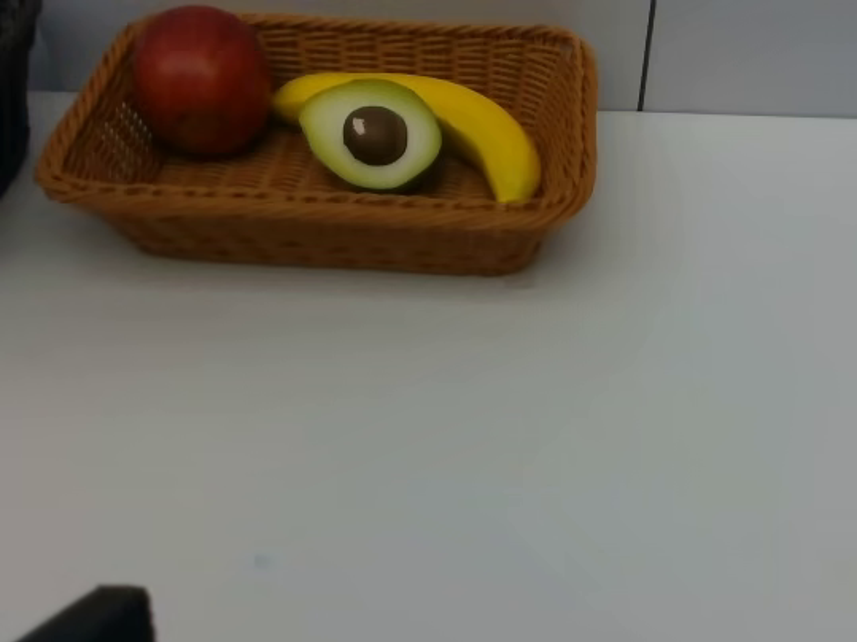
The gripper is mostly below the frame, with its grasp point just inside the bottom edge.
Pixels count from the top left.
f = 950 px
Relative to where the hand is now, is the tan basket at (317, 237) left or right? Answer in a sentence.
With respect to the fingers, the tan basket at (317, 237) is located on the left.
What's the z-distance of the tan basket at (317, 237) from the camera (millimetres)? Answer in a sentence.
The depth of the tan basket at (317, 237) is 519mm.
